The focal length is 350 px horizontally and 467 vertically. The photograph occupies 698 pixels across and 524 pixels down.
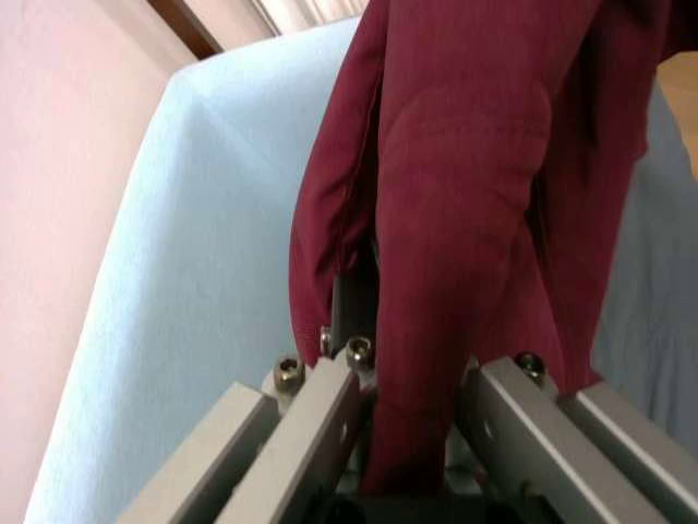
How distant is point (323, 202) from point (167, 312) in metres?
0.442

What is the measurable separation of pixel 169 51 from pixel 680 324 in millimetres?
852

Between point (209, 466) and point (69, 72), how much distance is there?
0.675 meters

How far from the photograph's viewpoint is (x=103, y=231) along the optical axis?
54.8 cm

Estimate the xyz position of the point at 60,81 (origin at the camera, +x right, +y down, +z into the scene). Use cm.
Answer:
(-43.4, -21.0, 53.4)

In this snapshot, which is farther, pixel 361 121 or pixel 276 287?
pixel 276 287

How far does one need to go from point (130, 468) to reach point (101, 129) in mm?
404

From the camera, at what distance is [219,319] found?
56.3 centimetres

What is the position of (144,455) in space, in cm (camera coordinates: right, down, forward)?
(-25.1, 17.9, 43.8)

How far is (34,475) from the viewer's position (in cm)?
43.5

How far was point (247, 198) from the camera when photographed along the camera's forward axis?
0.657 metres

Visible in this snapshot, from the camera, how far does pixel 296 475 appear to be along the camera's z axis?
0.211ft

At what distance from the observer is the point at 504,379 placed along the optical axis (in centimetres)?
8.3

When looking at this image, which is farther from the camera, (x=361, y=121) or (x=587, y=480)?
(x=361, y=121)

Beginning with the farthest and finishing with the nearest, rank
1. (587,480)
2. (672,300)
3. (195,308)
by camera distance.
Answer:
(195,308) → (672,300) → (587,480)

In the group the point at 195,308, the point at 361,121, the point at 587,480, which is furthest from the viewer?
the point at 195,308

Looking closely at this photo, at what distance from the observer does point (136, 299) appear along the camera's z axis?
1.570ft

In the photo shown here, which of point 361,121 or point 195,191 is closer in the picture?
point 361,121

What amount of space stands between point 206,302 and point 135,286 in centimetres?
10.1

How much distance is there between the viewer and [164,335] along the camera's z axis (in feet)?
1.603

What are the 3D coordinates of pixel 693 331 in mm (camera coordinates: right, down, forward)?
(360, 51, 362)

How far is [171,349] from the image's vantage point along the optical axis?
0.492 m

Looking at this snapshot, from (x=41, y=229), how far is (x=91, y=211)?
6.6 cm
